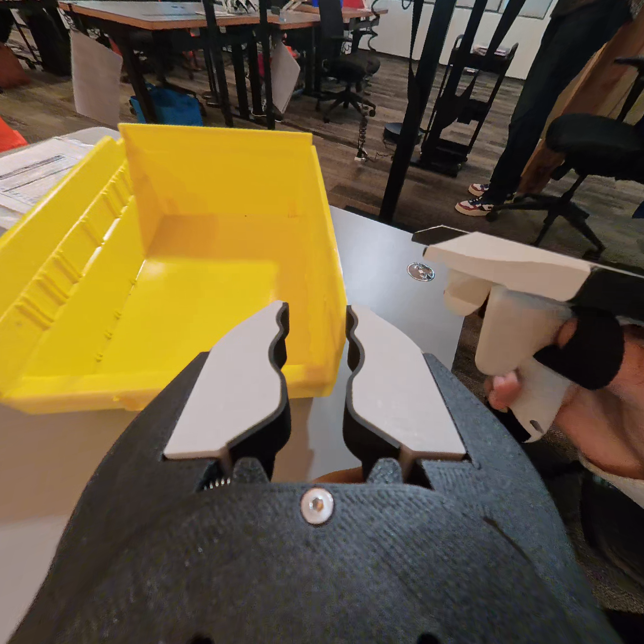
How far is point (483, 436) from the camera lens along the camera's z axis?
0.066 m

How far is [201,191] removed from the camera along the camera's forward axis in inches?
13.72

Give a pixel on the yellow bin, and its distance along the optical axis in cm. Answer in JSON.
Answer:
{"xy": [195, 278], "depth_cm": 29.9}

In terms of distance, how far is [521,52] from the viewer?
14.582 ft

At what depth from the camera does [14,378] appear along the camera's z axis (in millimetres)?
161

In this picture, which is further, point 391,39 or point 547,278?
point 391,39

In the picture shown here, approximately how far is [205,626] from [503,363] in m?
0.144

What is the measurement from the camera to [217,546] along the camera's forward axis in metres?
0.045

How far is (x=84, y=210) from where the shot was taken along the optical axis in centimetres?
23.0

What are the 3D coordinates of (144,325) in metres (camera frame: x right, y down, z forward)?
(-0.170, 0.003, 0.258)

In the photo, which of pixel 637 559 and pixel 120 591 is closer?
pixel 120 591

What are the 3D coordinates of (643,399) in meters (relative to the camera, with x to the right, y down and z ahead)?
(0.139, 0.034, 0.117)

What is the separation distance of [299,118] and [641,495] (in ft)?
11.462

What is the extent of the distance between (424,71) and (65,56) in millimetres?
4260

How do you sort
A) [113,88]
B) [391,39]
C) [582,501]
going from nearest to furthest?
1. [582,501]
2. [113,88]
3. [391,39]

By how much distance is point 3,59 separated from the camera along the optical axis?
8.590 ft

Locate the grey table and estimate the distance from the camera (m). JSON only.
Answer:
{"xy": [383, 251], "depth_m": 0.362}

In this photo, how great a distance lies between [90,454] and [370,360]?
0.222 metres

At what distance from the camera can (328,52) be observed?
2587 mm
